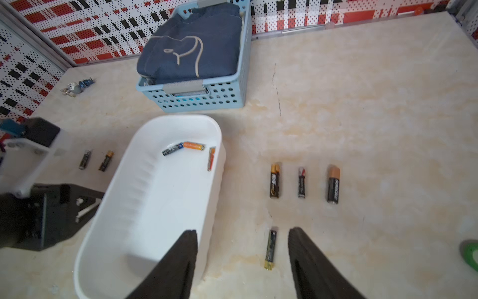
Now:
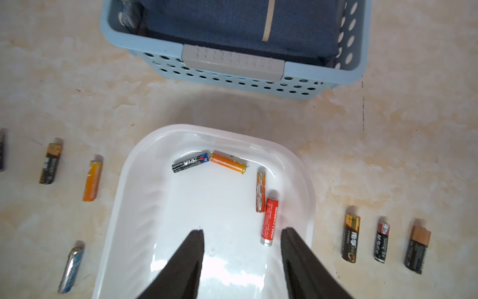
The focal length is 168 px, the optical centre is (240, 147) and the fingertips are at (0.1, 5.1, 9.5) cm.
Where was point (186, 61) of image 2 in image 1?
[164, 89]
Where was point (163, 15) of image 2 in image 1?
[159, 78]
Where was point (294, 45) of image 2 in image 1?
[211, 75]
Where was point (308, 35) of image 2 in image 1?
[215, 68]
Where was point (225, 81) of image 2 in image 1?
[193, 105]
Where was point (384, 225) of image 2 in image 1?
[300, 169]
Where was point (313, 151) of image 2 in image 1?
[248, 133]
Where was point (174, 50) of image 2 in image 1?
[159, 86]
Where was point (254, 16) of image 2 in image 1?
[191, 68]
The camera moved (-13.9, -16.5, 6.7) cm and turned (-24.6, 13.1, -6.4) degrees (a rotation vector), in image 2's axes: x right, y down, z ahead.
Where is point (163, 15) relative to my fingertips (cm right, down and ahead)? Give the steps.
Match in image 1: (159, 78)
Lens distortion: small
With the camera's turn undone = (159, 78) rotated by (24.6, -13.1, 6.4) degrees = (73, -82)
Shift in y = -82 - 15 = -97 px
Pixels from centre = -82 - 147 = -229 px
Depth = (focal length * move down - pixels from centre * move ahead) / shift = (168 * (-16.5) - (-229) * 6.7) / (-97) = (-2772 - (-1534.3)) / (-97) = -1237.7 / (-97) = 12.8 cm
Right of the camera ~ -5.9 cm
Down from the camera ~ -9.4 cm
From the fingertips = (right, down, depth) - fingertips = (-5.9, -9.4, 12.8) - (0.1, 5.1, 9.5) = (-6.0, -14.5, 3.3) cm
If I closed now, would that point be between the fingertips? no
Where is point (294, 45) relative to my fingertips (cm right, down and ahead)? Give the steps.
Match in image 1: (211, 75)
Lens distortion: small
With the camera's turn undone = (211, 75) rotated by (24.6, -13.1, 6.4) degrees = (166, -59)
Shift in x = 166 - 294 = -128 px
Pixels from centre = 166 - 240 = -74 px
Depth = (focal length * move right - pixels from centre * move ahead) / shift = (168 * (-13.9) - (-74) * 6.7) / (-128) = (-2335.2 - (-495.8)) / (-128) = -1839.4 / (-128) = 14.4 cm
Right of the camera ~ 4.7 cm
Down from the camera ~ -8.1 cm
From the fingertips = (right, down, depth) - fingertips = (4.7, -8.1, 14.4) - (0.1, 5.1, 9.5) = (4.6, -13.2, 4.9) cm
If I closed now, would that point be between the fingertips? no
